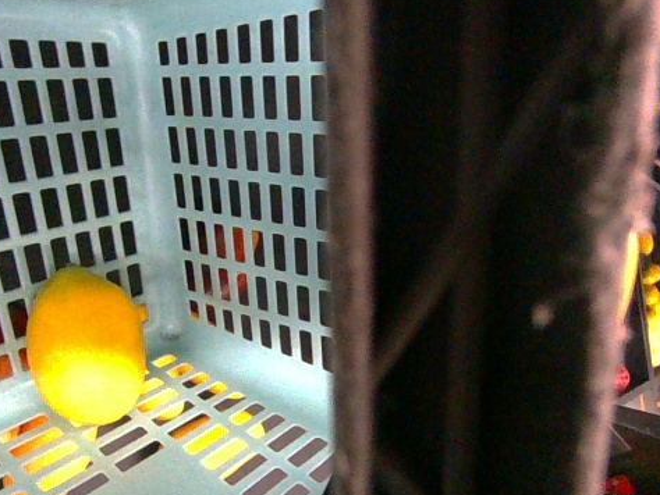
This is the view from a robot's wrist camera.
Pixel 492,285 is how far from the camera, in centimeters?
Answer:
6.1 centimeters
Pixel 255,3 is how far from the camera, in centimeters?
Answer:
26.3 centimeters
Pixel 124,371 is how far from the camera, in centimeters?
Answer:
29.9 centimeters
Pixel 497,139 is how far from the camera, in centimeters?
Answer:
5.7 centimeters
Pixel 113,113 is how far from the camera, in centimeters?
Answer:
32.4 centimeters
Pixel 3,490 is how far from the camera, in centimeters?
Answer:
26.6 centimeters
